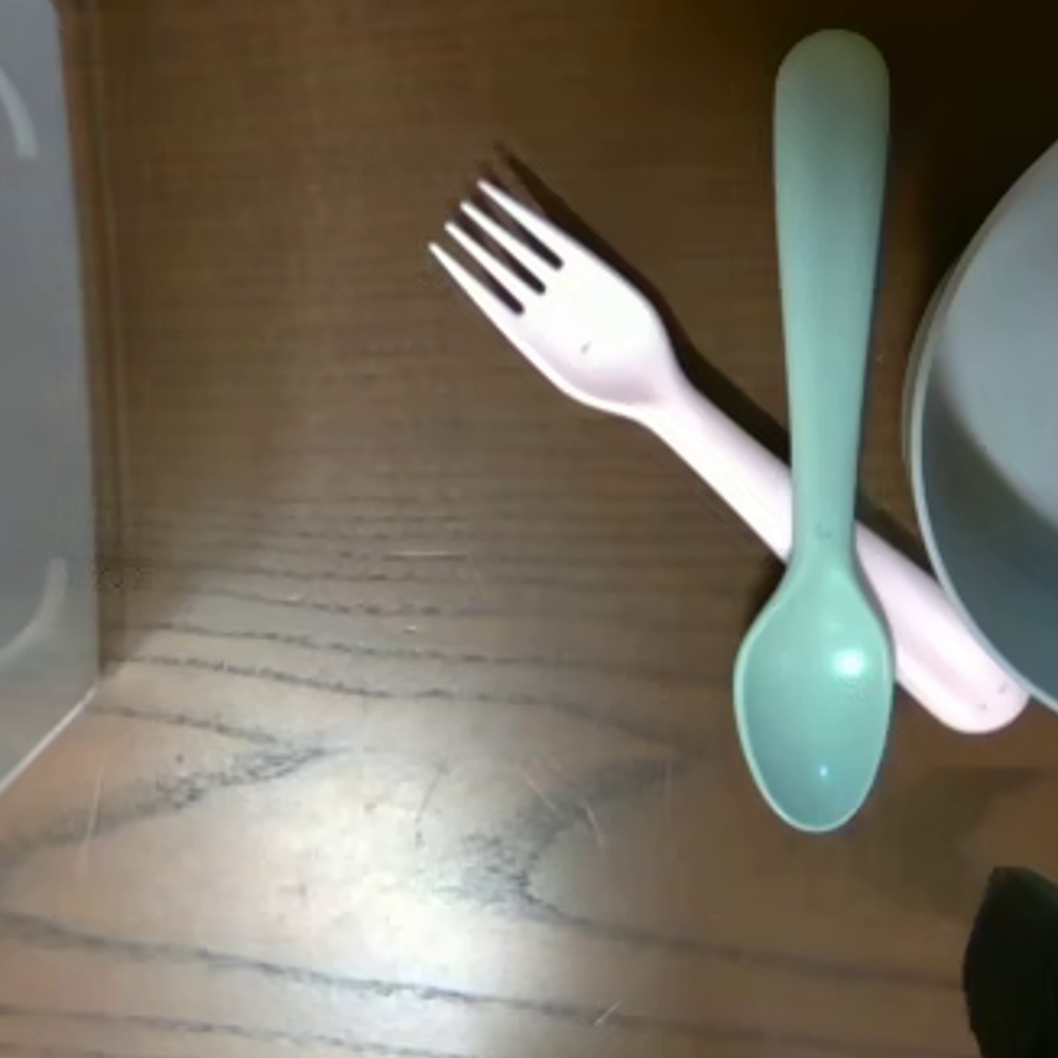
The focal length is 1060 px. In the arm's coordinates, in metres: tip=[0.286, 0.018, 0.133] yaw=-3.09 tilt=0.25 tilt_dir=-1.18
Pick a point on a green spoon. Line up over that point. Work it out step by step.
Green spoon: at (816, 647)
Spot straight below the gripper: (516, 588)
Gap right in the image: about 0.065 m
Gap up in the image: about -0.008 m
Image right, in the arm's axes = (cos(yaw), sin(yaw)) = (cos(-3.09), sin(-3.09)) = (-0.999, -0.052)
Image up, in the arm's axes = (-sin(yaw), cos(yaw)) = (0.052, -0.999)
Move = gap right * image right + gap up * image up = 0.065 * (-0.999, -0.052) + (-0.008) * (0.052, -0.999) = (-0.065, 0.005) m
Goal = tip + move = (0.286, 0.018) + (-0.065, 0.005) = (0.221, 0.023) m
Distance to move = sqrt((-0.065)^2 + 0.005^2) = 0.065 m
Lined up to begin with (within 0.02 m)? 0.065 >= 0.02, so no
